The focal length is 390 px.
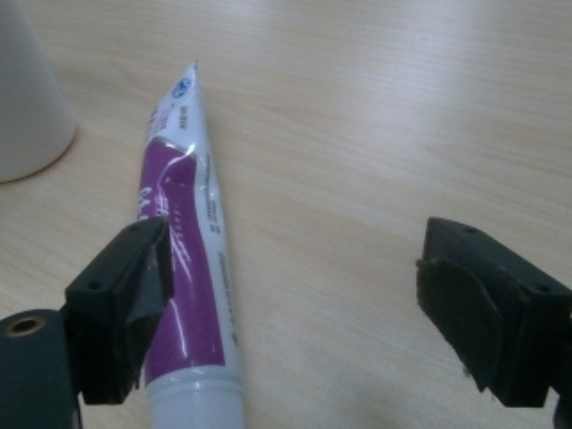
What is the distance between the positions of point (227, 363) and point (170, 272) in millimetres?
44

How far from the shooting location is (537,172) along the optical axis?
0.204m

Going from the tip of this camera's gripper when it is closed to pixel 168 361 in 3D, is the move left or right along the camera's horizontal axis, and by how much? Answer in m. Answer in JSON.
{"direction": "left", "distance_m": 0.036}

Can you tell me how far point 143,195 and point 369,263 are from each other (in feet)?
0.326

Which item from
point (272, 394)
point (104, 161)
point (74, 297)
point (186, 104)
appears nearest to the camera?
point (74, 297)

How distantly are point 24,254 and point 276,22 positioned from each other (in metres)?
0.256

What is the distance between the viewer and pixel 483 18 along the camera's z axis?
31.2 cm

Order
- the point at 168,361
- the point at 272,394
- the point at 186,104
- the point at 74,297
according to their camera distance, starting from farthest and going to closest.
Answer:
the point at 186,104 > the point at 272,394 > the point at 168,361 > the point at 74,297

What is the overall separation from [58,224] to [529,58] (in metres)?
0.312

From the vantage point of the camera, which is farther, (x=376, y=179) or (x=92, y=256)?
(x=376, y=179)

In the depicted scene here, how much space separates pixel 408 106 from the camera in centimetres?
24.1

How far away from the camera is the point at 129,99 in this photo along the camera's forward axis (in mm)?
252

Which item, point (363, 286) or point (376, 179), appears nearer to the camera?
point (363, 286)

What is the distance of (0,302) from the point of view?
15.7 centimetres

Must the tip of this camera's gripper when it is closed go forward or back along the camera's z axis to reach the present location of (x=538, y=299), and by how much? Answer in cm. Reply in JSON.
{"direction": "back", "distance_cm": 4.6}

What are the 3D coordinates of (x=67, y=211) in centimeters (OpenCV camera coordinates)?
(-11.1, -0.1, 18.9)

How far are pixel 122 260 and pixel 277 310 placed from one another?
9.4 centimetres

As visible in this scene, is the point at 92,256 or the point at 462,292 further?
the point at 92,256

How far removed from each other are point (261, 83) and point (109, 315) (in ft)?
0.739

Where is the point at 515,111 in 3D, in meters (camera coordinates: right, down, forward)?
(0.134, -0.060, 0.236)

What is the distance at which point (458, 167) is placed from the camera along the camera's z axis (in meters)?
0.207

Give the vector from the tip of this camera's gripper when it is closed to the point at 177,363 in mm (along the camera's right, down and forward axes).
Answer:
(-33, 38, 1)

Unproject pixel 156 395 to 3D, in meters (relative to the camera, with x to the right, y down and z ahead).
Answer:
(-0.038, 0.053, 0.111)

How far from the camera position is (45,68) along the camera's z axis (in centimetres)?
19.5

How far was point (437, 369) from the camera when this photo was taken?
142mm

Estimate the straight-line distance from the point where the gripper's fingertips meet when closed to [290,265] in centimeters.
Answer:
5.9

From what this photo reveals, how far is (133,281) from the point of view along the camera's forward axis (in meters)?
0.069
